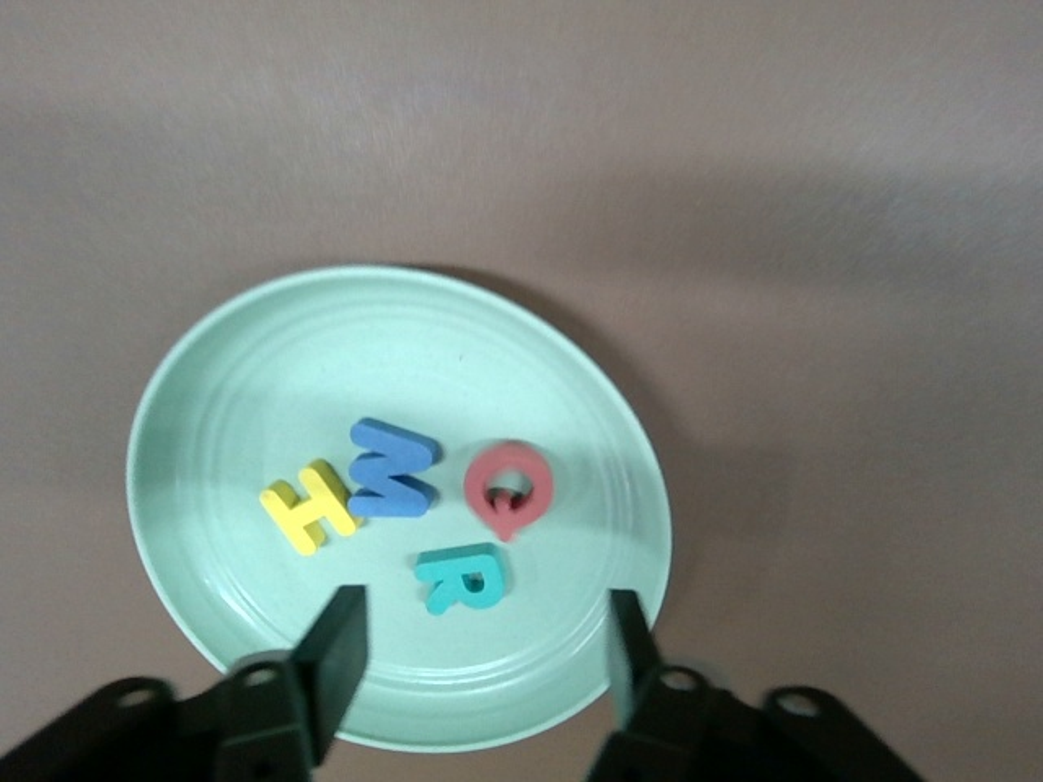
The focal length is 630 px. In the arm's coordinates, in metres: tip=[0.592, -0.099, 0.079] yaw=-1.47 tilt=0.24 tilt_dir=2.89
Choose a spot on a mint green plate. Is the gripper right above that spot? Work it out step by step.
Mint green plate: pixel (258, 395)
Where the gripper would land: (514, 508)
Gap right in the picture ≈ -0.094 m
Gap up in the picture ≈ 0.041 m
Picture right, in the arm's axes = (cos(yaw), sin(yaw)) = (cos(-1.47), sin(-1.47)) = (0.101, -0.995)
Picture up, in the arm's axes = (-sin(yaw), cos(yaw)) = (0.995, 0.101)
Move = gap right × picture right + gap up × picture up = -0.094 × (0.101, -0.995) + 0.041 × (0.995, 0.101) = (0.031, 0.098) m
New position = tip + move = (0.592, -0.099) + (0.031, 0.098) = (0.623, -0.001) m
Distance to move = √(0.031² + 0.098²) = 0.103 m
Lined up (within 0.02 m)? 0.103 ≥ 0.02, so no
